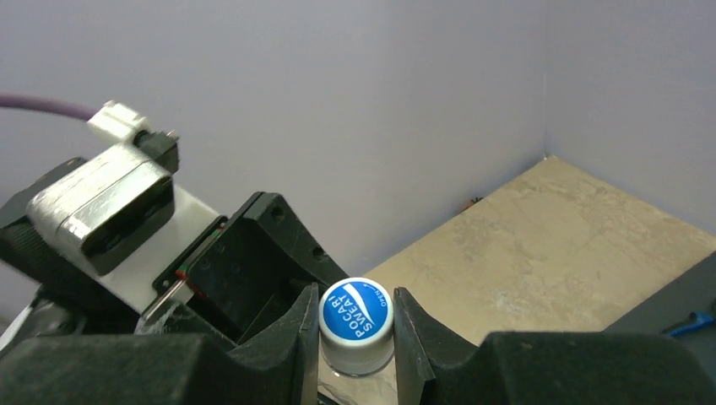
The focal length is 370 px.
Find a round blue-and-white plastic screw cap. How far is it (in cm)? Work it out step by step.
Location: (356, 303)
Opposite edges: (356, 278), (356, 375)
Size in the image = 375 − 278 = 97 px
Real size ≈ 3.6 cm
Depth = focal length × real size / size in the image = 370 × 3.6 / 97 = 13.7 cm
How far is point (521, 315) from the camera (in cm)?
61.6
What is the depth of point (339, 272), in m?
0.210
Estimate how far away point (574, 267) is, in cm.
64.5
